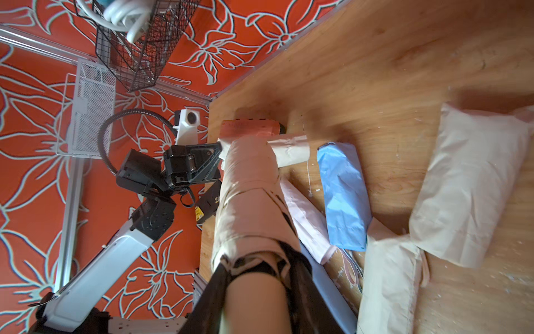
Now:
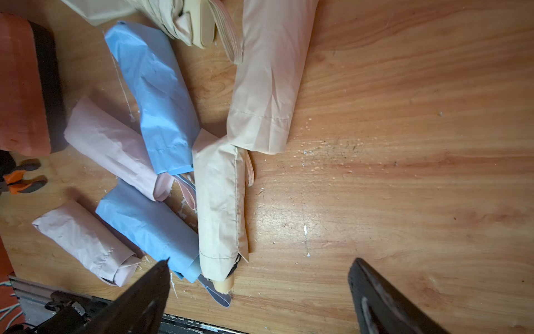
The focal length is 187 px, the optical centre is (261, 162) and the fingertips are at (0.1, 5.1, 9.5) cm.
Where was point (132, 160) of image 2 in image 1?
[312, 227]
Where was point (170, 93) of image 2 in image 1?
[355, 188]
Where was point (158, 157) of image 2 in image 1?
[336, 232]
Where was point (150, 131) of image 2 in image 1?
[333, 211]
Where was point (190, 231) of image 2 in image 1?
[346, 304]
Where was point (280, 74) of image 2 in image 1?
[481, 198]
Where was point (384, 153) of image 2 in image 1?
out of view
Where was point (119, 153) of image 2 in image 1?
[303, 219]
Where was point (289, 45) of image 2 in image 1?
[494, 176]
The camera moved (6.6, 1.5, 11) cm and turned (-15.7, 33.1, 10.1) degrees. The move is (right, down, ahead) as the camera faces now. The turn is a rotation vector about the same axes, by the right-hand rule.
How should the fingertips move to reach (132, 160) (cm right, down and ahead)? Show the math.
Match in image 1: (312, 227)
Lens distortion: small
Corrected for the turn = (312, 227) rotated by (15.7, -33.1, -10.1) degrees = (207, 173)
Parallax in x = 207 - 132 = 75 px
Pixels from centre = 207 - 261 = -54 px
Depth = (focal length * move right - pixels from centre * move ahead) / parallax = (187 * 6.6 - (-54) * 11) / 75 = (1234.2 - (-594)) / 75 = 1828.2 / 75 = 24.4 cm
Right of the camera = (x - centre x) * depth / focal length = (132 - 261) * 24.4 / 187 = -16.8 cm
Down from the camera = (y - centre y) * depth / focal length = (160 - 162) * 24.4 / 187 = -0.3 cm
Offset = (right, down, depth) - fingertips = (-16.8, -0.3, 24.4) - (0.1, 5.1, 9.5) = (-16.9, -5.4, 14.9) cm
Between the fingers? no
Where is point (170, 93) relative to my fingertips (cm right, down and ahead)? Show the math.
Match in image 1: (355, 188)
Lens distortion: small
Corrected for the turn = (355, 188) rotated by (15.7, -33.1, -10.1) degrees = (238, 129)
Parallax in x = 238 - 170 = 68 px
Pixels from centre = 238 - 261 = -23 px
Depth = (focal length * move right - pixels from centre * move ahead) / parallax = (187 * 6.6 - (-23) * 11) / 68 = (1234.2 - (-253)) / 68 = 1487.2 / 68 = 21.9 cm
Right of the camera: about -10.6 cm
Down from the camera: about -7.6 cm
Offset = (right, down, depth) - fingertips = (-10.6, -7.6, 21.9) - (0.1, 5.1, 9.5) = (-10.7, -12.7, 12.4) cm
Between the fingers? no
